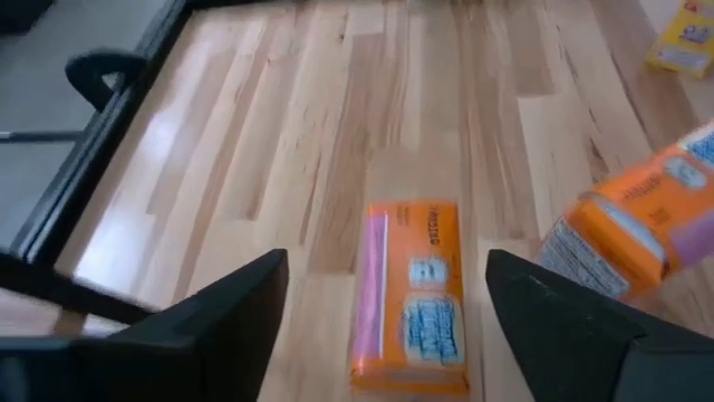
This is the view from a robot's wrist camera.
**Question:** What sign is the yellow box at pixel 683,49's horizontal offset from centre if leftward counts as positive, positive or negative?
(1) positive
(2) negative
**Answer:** (2) negative

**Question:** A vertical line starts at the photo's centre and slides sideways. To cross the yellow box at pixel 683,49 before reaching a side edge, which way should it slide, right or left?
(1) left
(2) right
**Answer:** (2) right

